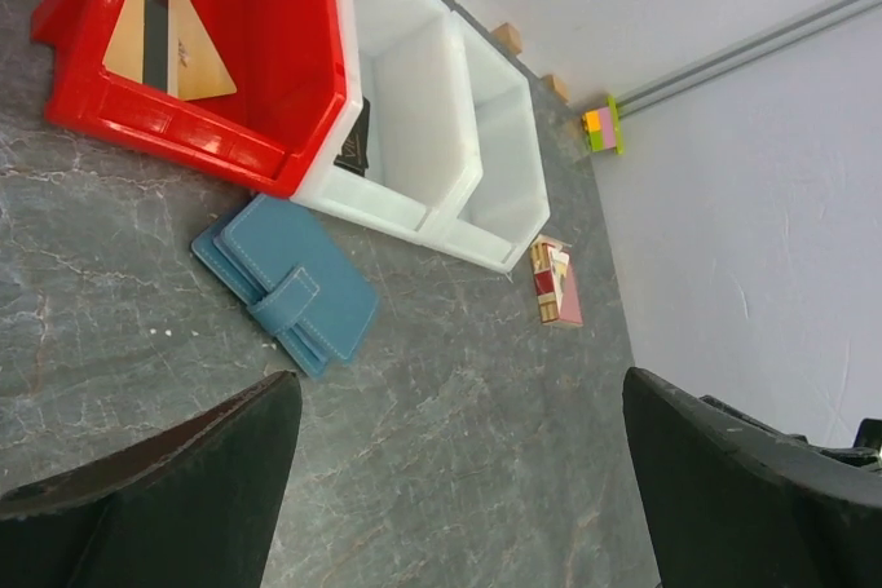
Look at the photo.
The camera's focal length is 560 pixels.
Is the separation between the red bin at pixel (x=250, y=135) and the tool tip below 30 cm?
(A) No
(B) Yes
(B)
